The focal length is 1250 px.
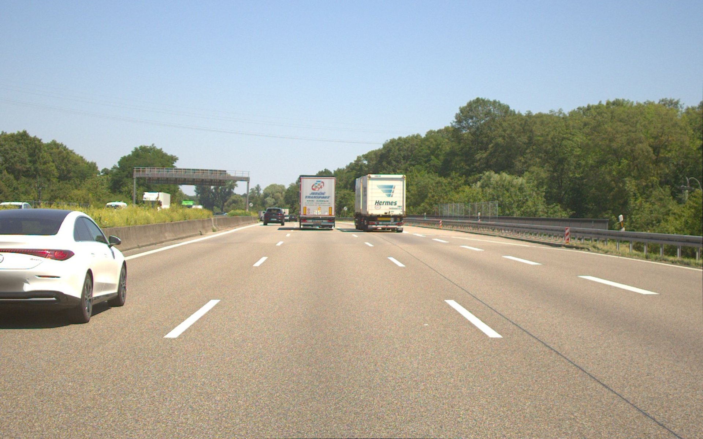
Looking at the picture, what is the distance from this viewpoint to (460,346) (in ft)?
45.6

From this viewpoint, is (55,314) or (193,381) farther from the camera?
(55,314)

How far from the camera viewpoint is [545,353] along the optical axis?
13.3 metres

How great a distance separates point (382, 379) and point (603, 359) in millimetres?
2829

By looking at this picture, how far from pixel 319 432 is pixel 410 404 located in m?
1.46

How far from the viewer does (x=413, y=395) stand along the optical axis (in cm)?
1019

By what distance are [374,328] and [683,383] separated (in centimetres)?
549

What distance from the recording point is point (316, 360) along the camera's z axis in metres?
12.5

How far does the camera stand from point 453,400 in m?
10.00

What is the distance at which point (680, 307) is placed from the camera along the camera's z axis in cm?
1983

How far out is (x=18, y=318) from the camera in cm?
1324

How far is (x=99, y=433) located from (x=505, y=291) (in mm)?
15542

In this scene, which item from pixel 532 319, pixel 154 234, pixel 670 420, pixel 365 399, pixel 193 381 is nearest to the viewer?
pixel 670 420

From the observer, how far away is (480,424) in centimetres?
893

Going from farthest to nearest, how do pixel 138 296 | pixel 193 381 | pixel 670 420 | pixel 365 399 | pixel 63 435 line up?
pixel 138 296 > pixel 193 381 > pixel 365 399 > pixel 670 420 > pixel 63 435

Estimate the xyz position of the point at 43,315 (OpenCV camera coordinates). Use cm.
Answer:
(-323, 105, 1326)

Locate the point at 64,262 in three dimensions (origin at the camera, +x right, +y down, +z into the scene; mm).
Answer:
(-3226, 531, 14244)

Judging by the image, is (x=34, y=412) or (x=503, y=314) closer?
(x=34, y=412)

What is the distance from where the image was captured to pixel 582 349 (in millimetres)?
13557

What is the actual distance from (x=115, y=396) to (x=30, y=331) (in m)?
5.60

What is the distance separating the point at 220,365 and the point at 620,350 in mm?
4473

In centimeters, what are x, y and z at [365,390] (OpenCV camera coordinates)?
(13, 146, 1046)

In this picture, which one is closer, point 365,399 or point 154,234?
point 365,399
